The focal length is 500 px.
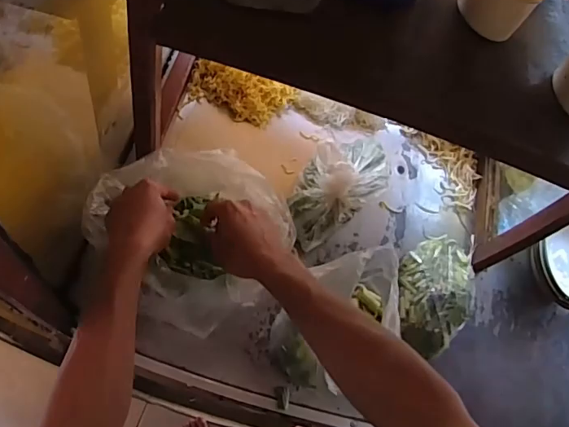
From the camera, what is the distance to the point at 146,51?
0.45 m

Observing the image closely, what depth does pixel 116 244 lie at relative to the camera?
0.49 meters

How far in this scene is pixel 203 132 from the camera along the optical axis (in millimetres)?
717

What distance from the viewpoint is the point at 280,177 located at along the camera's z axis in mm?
714

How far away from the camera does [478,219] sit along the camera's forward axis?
29.93 inches

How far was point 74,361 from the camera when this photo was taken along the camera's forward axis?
0.39m

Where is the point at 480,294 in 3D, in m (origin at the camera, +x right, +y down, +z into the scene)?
(0.311, 0.130, 0.736)

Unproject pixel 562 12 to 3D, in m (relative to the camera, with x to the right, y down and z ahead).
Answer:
(0.399, -0.245, 0.572)

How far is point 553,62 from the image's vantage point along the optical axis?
52.1 centimetres

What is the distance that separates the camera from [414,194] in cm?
76.3

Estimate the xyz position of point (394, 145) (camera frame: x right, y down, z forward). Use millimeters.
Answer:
(178, -103, 785)

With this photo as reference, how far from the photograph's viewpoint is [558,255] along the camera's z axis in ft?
2.40
